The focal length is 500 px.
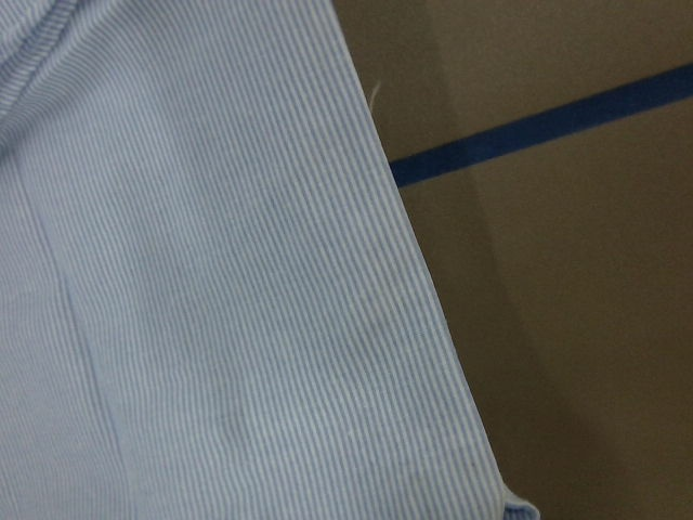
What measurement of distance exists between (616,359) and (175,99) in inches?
7.38

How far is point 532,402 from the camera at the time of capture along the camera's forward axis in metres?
0.179

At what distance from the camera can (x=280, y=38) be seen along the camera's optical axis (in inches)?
7.16

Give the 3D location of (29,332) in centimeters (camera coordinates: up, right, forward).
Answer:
(-3.4, -14.6, 22.9)

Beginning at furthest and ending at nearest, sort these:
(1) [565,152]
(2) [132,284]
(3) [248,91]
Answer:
(2) [132,284] → (3) [248,91] → (1) [565,152]

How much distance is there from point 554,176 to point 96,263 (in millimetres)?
185

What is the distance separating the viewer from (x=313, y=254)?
0.186 metres

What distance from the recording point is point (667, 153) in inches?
6.25

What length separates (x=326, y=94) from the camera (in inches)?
7.07

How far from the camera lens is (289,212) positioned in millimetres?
187

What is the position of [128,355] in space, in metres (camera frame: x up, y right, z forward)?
(-0.042, -0.094, 0.214)

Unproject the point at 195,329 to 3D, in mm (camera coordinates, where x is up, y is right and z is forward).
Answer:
(-29, -62, 203)

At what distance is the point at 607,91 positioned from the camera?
16.1 centimetres

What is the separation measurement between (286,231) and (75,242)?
0.324 ft

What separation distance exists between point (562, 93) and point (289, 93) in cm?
9.4

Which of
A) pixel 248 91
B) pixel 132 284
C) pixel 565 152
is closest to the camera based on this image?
pixel 565 152

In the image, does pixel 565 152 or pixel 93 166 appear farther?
pixel 93 166

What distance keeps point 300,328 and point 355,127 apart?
0.078 metres

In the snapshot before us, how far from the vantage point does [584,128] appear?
0.164 metres

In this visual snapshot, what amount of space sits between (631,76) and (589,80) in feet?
0.041

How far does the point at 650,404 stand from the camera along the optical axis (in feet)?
0.553
